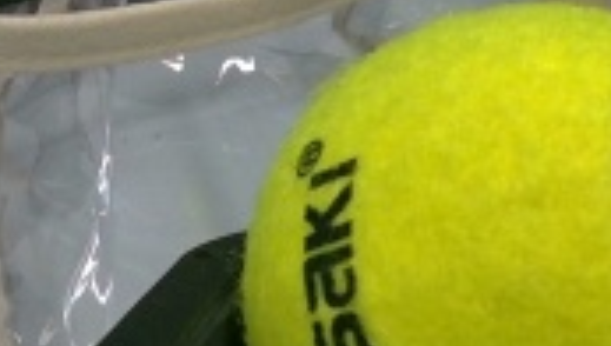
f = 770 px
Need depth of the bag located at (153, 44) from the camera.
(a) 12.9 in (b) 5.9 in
(b)
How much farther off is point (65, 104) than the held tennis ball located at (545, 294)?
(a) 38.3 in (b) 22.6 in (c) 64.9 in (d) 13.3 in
(d)
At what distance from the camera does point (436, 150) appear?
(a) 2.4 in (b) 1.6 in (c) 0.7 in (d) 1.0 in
(a)
